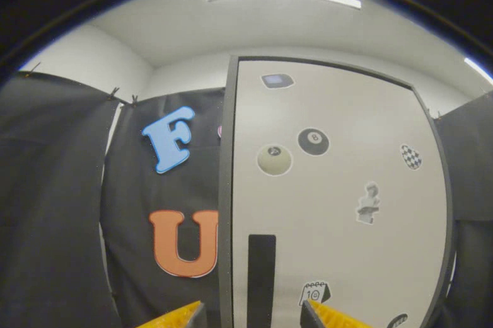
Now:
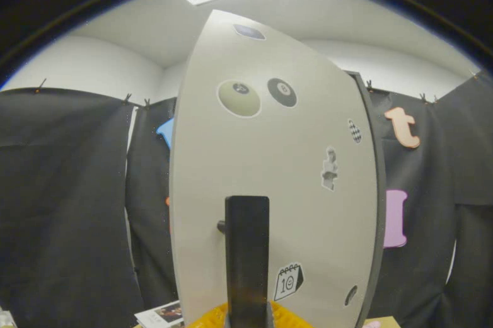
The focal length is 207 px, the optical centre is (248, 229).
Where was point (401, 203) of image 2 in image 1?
hidden
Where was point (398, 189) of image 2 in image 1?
hidden
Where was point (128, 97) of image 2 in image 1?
[115, 92]
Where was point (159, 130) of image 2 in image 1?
[145, 131]
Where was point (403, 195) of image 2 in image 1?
hidden
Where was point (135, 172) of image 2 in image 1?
[114, 176]
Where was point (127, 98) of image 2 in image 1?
[114, 92]
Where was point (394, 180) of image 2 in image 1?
hidden
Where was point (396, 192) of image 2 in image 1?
hidden
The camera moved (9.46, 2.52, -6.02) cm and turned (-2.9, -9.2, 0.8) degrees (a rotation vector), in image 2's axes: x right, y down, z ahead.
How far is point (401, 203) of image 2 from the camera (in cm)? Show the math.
Same point in image 1: hidden, so can't triangulate
Depth by eye ≈ 76.9 cm
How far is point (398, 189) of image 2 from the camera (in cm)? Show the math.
Same point in image 1: hidden, so can't triangulate
Depth by eye ≈ 77.2 cm
